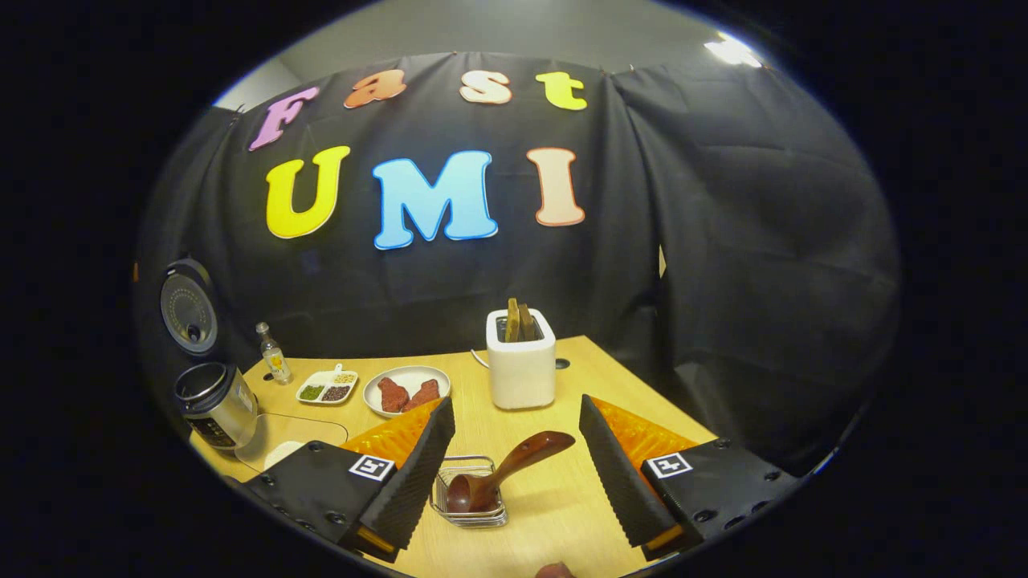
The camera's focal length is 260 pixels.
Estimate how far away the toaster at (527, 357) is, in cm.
45.8
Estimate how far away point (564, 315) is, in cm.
85.5
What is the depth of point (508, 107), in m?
0.663
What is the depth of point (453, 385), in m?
0.565
